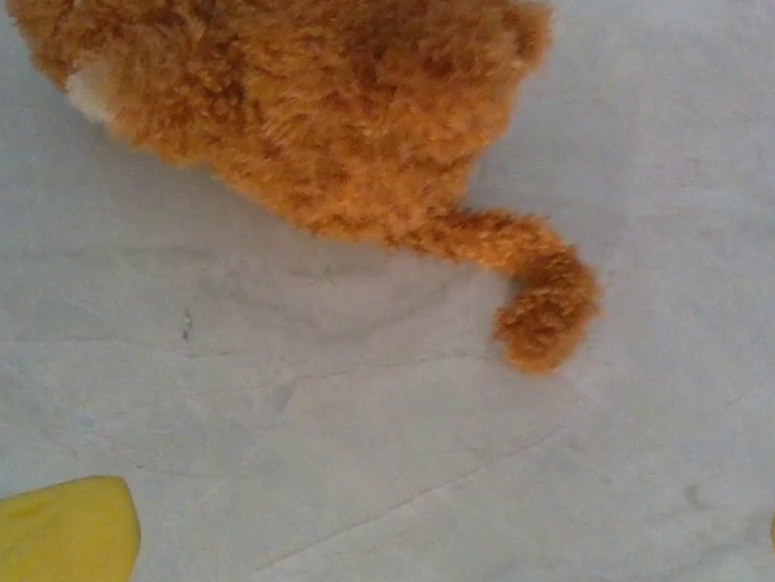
- In image terms, is the plush toy left of the end effector? Answer yes or no.
- Yes.
- From this vantage point, how far off is the plush toy? Reply in plain English.
- The camera is 18.1 centimetres from the plush toy.
